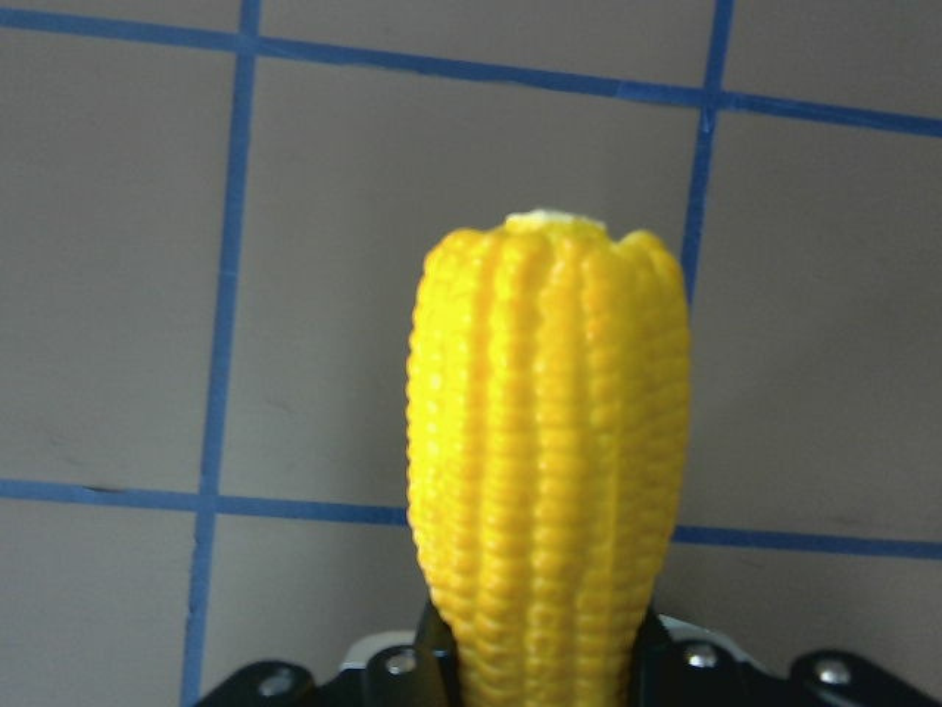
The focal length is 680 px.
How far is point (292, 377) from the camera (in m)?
0.358
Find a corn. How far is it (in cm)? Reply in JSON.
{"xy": [548, 386], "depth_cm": 10.9}
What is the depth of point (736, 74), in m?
0.363
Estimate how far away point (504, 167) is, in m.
0.358
